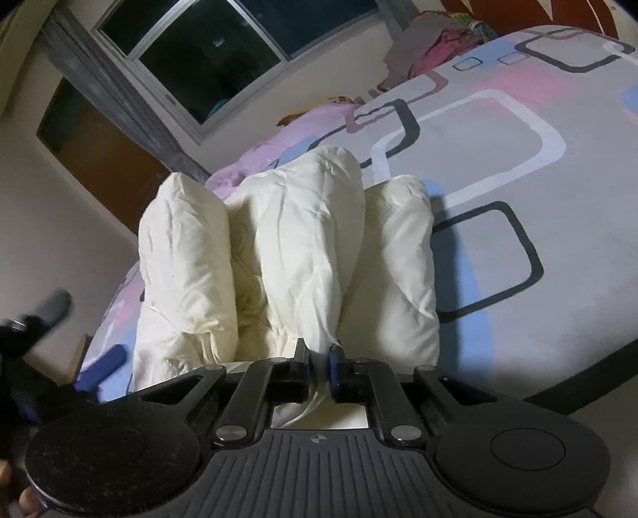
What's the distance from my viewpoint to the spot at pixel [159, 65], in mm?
About 1457 mm from the camera.
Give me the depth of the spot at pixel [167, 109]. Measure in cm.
The depth is 166 cm.
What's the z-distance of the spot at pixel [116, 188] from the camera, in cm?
About 196 cm.
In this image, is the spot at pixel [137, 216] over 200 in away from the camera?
no
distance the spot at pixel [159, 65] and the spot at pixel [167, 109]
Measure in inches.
14 in
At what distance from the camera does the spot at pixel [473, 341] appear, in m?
I'd estimate 0.19 m.
